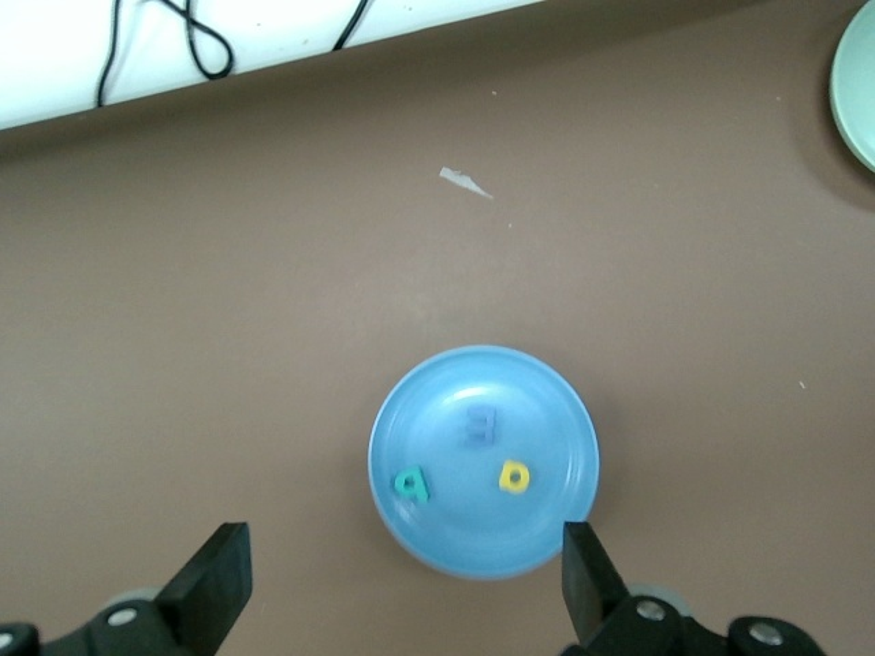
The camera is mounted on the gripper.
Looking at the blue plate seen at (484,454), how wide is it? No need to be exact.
About 20 cm.
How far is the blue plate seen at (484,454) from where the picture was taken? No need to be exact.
About 47 cm.
